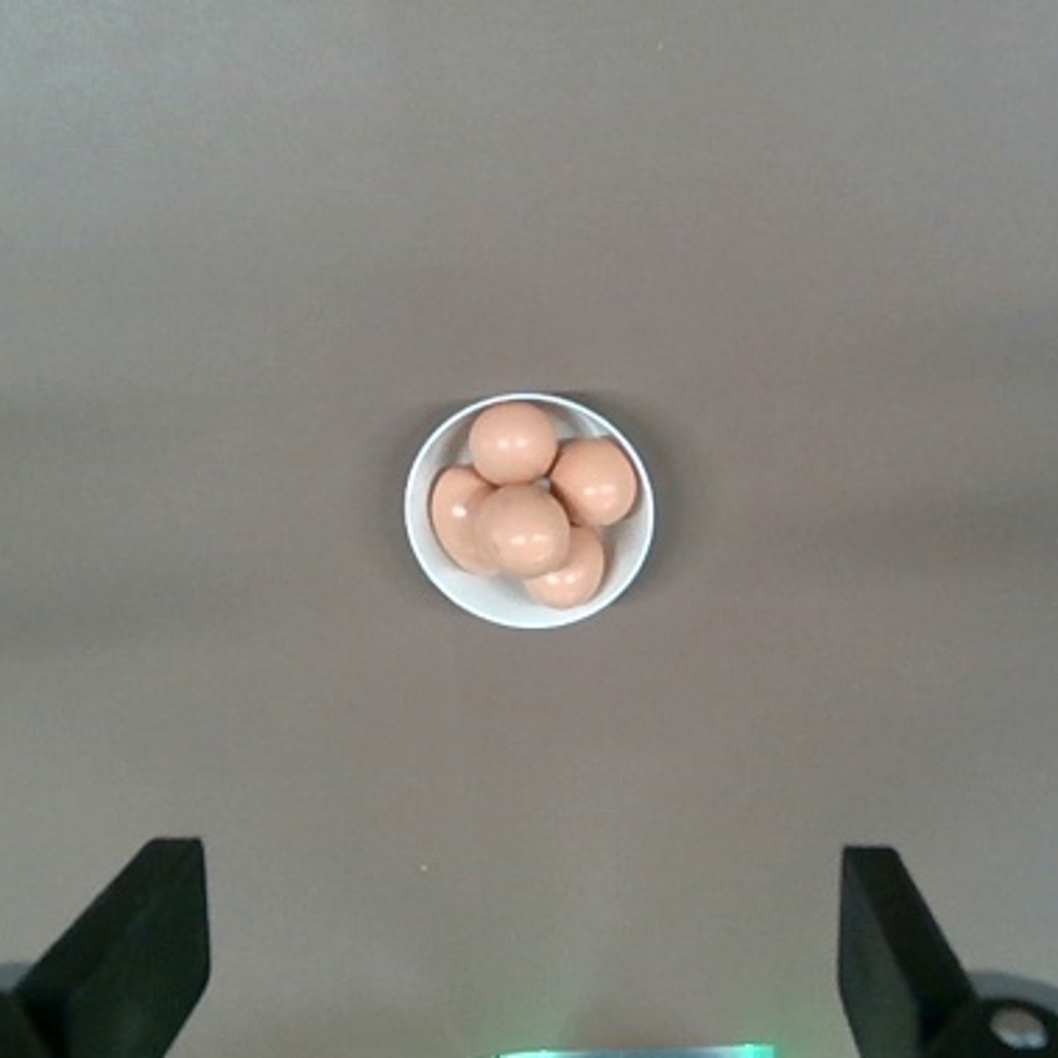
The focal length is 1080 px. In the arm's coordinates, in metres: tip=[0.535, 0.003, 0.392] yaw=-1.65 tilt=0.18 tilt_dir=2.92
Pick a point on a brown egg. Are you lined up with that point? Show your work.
Brown egg: at (593, 478)
Spot straight below the gripper: (594, 366)
Offset right in the picture ≈ 0.000 m
Offset up in the picture ≈ -0.045 m
Picture right, in the arm's axes = (cos(yaw), sin(yaw)) = (cos(-1.65), sin(-1.65)) = (-0.079, -0.997)
Picture up, in the arm's axes = (-sin(yaw), cos(yaw)) = (0.997, -0.079)
Move = offset right × picture right + offset up × picture up = 0.000 × (-0.079, -0.997) + (-0.045) × (0.997, -0.079) = (-0.045, 0.004) m
Goal = tip + move = (0.535, 0.003) + (-0.045, 0.004) = (0.490, 0.007) m
Length of the move = √((-0.045)² + 0.004²) = 0.045 m
Lined up (within 0.02 m)? 0.045 ≥ 0.02, so no
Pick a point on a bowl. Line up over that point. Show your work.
Bowl: at (495, 598)
Spot straight below the gripper: (594, 366)
Offset right in the picture ≈ -0.051 m
Offset up in the picture ≈ -0.111 m
Picture right, in the arm's axes = (cos(yaw), sin(yaw)) = (cos(-1.65), sin(-1.65)) = (-0.079, -0.997)
Picture up, in the arm's axes = (-sin(yaw), cos(yaw)) = (0.997, -0.079)
Move = offset right × picture right + offset up × picture up = -0.051 × (-0.079, -0.997) + (-0.111) × (0.997, -0.079) = (-0.107, 0.060) m
Goal = tip + move = (0.535, 0.003) + (-0.107, 0.060) = (0.428, 0.063) m
Length of the move = √((-0.107)² + 0.060²) = 0.123 m
Lined up before the move (within 0.02 m)? 0.123 ≥ 0.02, so no
